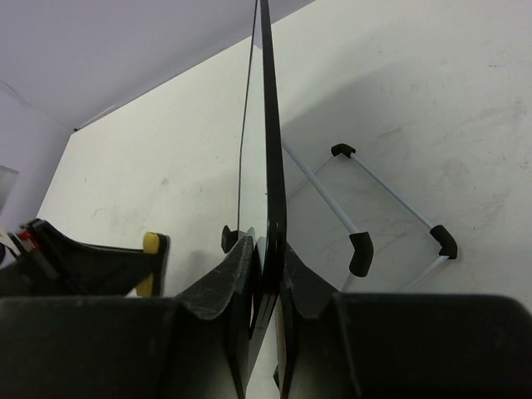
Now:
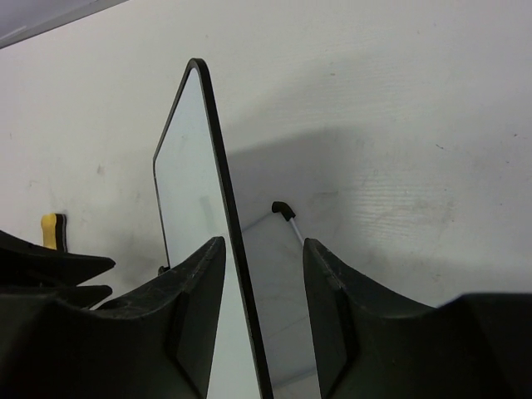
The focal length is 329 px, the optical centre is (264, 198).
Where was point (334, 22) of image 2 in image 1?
[376, 21]
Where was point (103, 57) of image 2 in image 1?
[177, 102]
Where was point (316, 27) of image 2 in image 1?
[361, 29]
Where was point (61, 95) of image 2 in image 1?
[136, 138]
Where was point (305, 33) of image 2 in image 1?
[352, 36]
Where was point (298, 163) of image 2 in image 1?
[358, 118]
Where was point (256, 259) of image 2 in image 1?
[324, 207]
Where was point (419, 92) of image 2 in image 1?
[461, 38]
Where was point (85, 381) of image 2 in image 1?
on the gripper
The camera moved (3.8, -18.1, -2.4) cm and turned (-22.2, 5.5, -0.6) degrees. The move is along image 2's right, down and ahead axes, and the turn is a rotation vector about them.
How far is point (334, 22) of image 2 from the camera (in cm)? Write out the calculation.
Match in image 1: (376, 21)
Lens distortion: small
Without the rotation = (376, 21) rotated by (22.2, -5.5, 0.6) degrees = (379, -187)
Shift in y = -187 - 22 = -209 px
Pixels from centre = -187 - 198 = -385 px
Depth = (focal length * move down - pixels from centre * move ahead) / shift = (329 * (-18.1) - (-385) * (-2.4)) / (-209) = (-5954.9 - 924) / (-209) = -6878.9 / (-209) = 32.9 cm
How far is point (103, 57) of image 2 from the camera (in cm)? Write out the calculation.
Match in image 1: (177, 102)
Lens distortion: small
Without the rotation = (177, 102) rotated by (22.2, -5.5, 0.6) degrees = (119, -72)
Shift in y = -72 - 57 = -129 px
Pixels from centre = -72 - 198 = -270 px
Depth = (focal length * move down - pixels from centre * move ahead) / shift = (329 * (-18.1) - (-270) * (-2.4)) / (-129) = (-5954.9 - 648) / (-129) = -6602.9 / (-129) = 51.2 cm
